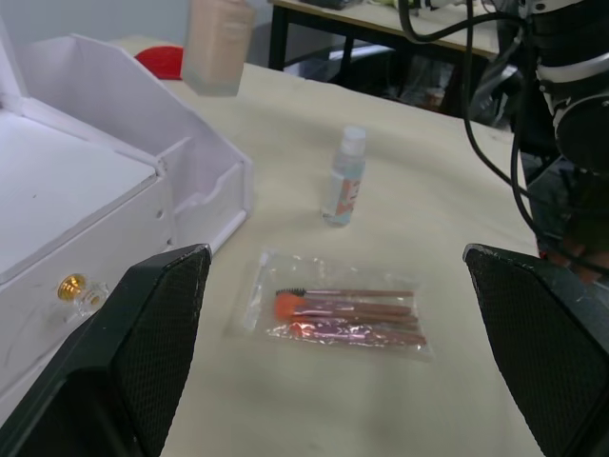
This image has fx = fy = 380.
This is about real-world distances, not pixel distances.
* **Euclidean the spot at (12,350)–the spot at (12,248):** 4 cm.
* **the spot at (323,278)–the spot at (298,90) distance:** 47 cm.
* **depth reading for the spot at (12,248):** 16 cm.
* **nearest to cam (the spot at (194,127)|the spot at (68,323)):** The spot at (68,323).
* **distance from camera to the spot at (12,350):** 15 cm.
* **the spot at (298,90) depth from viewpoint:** 70 cm.
